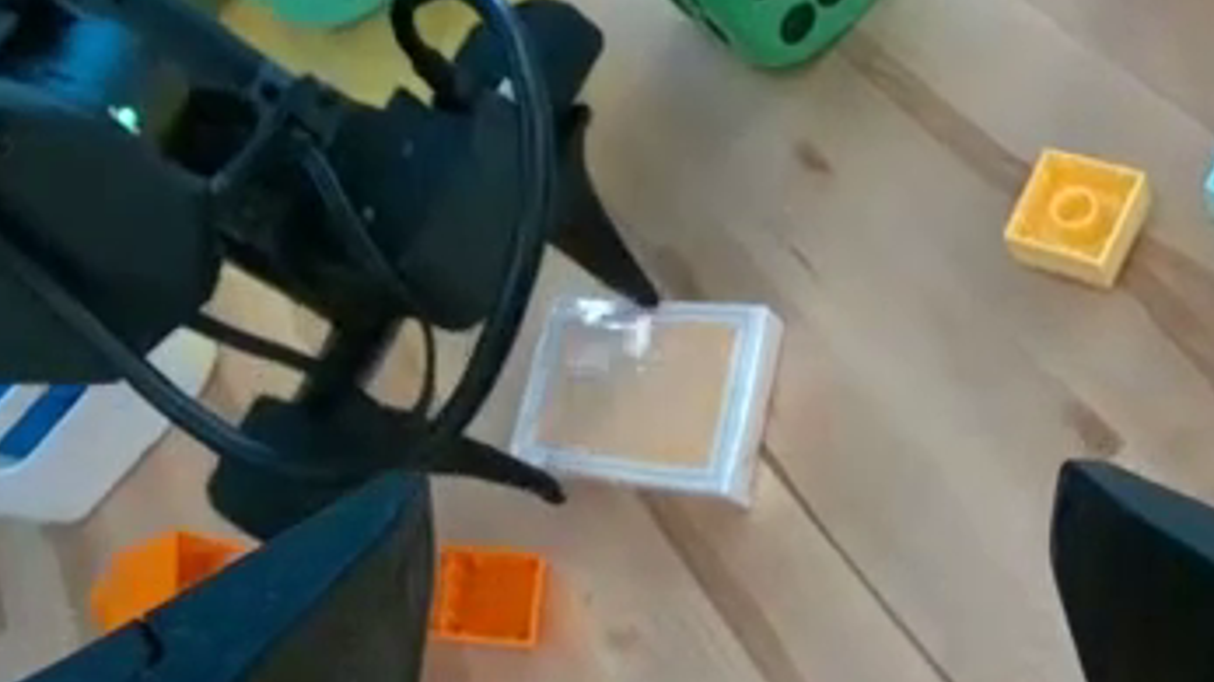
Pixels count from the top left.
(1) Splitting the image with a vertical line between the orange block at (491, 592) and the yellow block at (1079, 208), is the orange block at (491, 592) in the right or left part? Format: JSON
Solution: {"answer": "left"}
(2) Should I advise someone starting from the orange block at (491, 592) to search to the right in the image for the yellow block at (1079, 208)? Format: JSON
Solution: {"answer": "yes"}
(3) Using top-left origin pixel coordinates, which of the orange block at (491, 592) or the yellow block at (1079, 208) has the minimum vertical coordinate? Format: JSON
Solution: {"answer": "the yellow block"}
